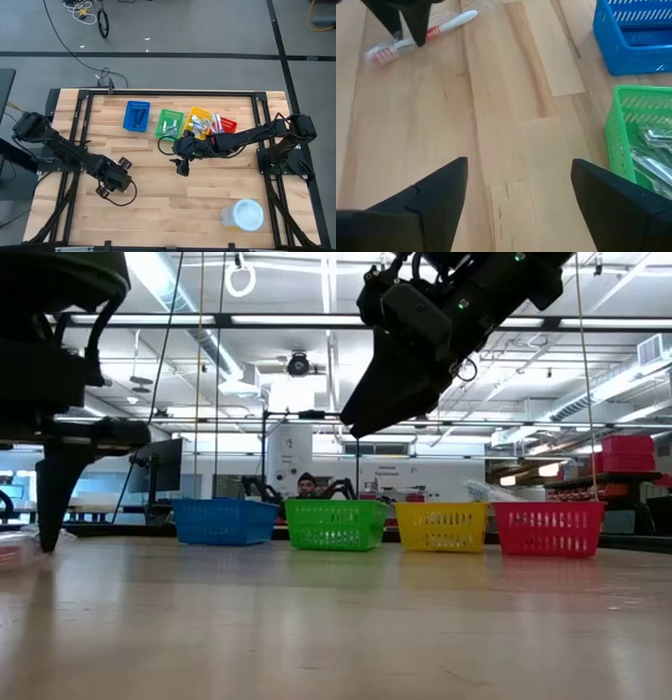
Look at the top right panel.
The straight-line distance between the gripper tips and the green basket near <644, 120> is 193 mm.
